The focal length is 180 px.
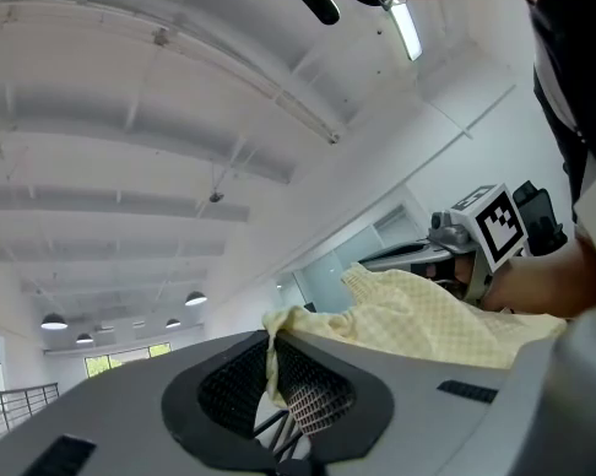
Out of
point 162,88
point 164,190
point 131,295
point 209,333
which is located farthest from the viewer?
point 209,333

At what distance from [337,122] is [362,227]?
2.888 meters

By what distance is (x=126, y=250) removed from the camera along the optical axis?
10.321 feet

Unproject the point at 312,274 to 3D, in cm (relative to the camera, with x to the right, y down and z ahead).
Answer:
(46.0, 115.3, 588.2)

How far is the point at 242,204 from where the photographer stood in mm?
3999

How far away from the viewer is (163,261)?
4041 millimetres

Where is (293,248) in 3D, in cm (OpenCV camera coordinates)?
(-8.7, 21.9, 386.5)

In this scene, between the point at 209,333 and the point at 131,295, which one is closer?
the point at 131,295

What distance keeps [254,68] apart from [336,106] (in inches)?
59.11

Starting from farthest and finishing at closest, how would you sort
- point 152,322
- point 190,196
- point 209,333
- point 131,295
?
point 209,333, point 152,322, point 131,295, point 190,196

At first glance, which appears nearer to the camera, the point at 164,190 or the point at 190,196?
the point at 164,190

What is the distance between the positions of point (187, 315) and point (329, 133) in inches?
292.91

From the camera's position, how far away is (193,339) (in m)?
5.965

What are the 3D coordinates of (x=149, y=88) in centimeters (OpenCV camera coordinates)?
(-152.3, -163.3, 126.5)

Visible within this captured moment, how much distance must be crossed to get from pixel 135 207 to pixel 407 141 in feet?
15.025

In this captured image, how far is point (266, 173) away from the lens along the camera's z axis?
10.716 feet

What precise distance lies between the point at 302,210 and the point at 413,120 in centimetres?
246.9

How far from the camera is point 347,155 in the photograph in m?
3.052

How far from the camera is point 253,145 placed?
269.3 centimetres

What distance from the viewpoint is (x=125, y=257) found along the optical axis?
309.4cm

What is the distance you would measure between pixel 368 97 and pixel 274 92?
169.0 cm

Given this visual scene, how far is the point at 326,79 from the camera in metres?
2.041

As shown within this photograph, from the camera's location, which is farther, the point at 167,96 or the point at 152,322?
the point at 152,322
